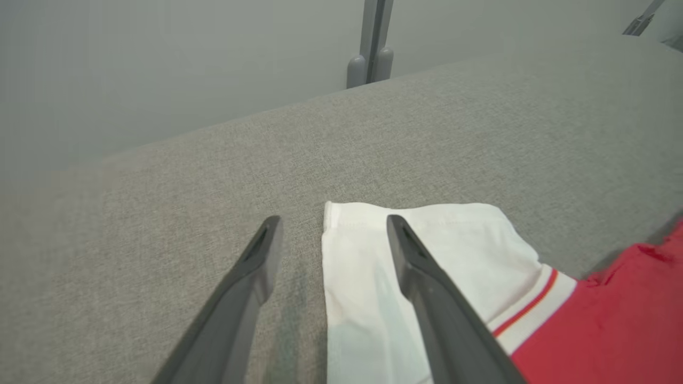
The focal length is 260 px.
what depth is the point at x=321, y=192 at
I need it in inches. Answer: About 7.3 inches
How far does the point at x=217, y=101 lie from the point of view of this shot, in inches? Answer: About 17.7 inches
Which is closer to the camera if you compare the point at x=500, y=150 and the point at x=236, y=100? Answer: The point at x=500, y=150
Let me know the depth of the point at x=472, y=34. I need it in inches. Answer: About 23.4 inches
